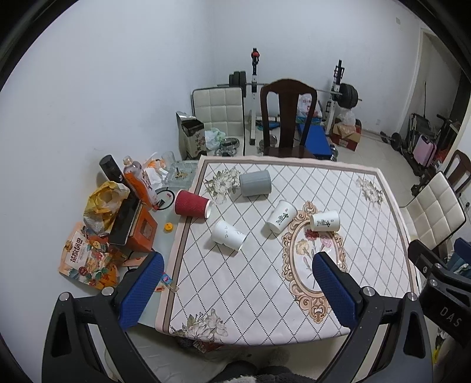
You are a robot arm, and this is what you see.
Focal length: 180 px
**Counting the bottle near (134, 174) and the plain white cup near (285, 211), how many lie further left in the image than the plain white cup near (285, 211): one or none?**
one

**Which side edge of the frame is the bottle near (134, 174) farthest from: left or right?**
right

